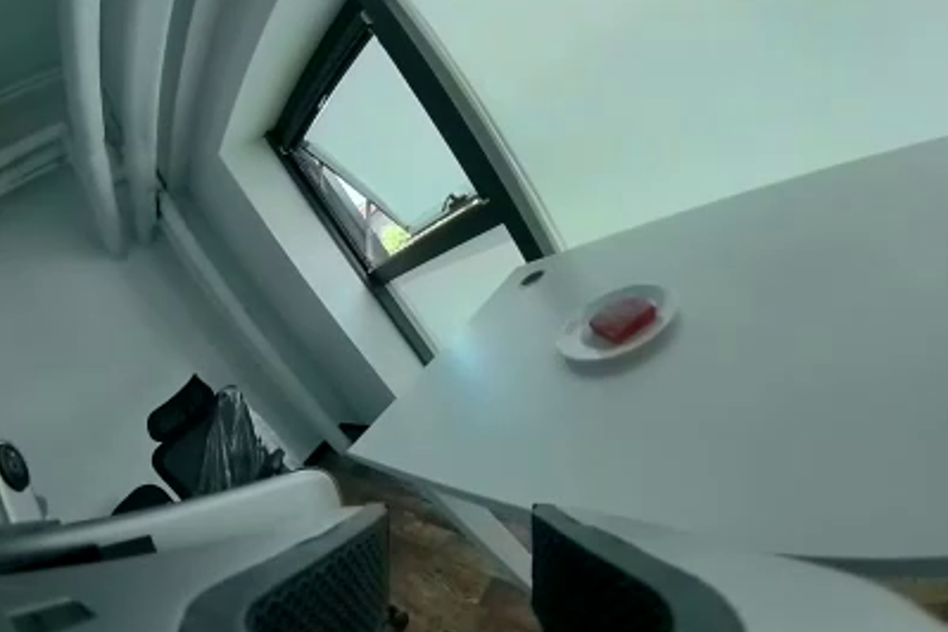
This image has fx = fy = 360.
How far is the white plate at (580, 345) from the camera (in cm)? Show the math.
Physical span: about 15.4 cm
Edge pixels: (559, 353), (674, 295)
Span in pixels = sqrt((674 - 559)^2 + (353 - 295)^2) = 129 px
Distance = focal length * physical span / span in pixels = 360 * 15.4 / 129 = 43.0 cm
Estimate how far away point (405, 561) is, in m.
1.247
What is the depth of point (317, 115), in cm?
133.3
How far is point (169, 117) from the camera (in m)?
1.197
